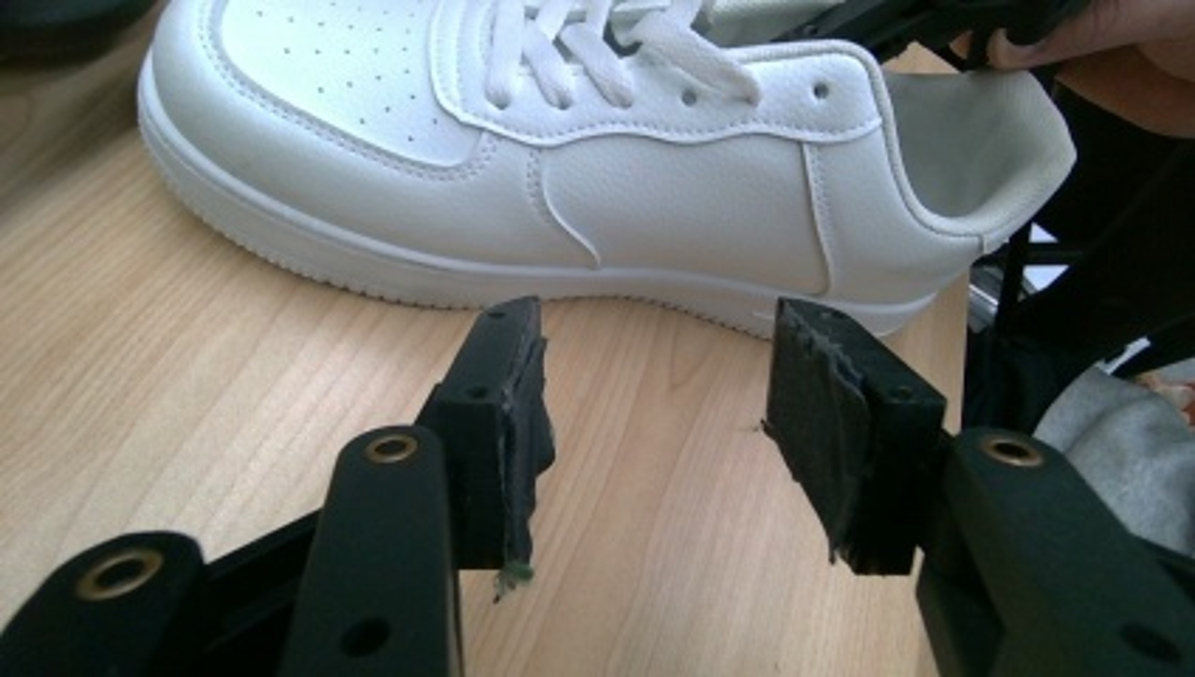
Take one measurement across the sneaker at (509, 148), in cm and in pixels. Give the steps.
Physical span ≈ 25.9 cm
Edges: (142, 116), (1046, 195)
Span in the image = √((1046 - 142)² + (195 - 116)²) = 907 px
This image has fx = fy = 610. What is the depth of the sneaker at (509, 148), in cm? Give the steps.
Distance = focal length · physical span / span in the image = 610 · 25.9 / 907 = 17.4 cm
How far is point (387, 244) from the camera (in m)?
0.174
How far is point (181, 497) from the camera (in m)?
0.153
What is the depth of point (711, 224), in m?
0.175
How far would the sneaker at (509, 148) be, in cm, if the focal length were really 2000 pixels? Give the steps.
Distance = focal length · physical span / span in the image = 2000 · 25.9 / 907 = 57.1 cm
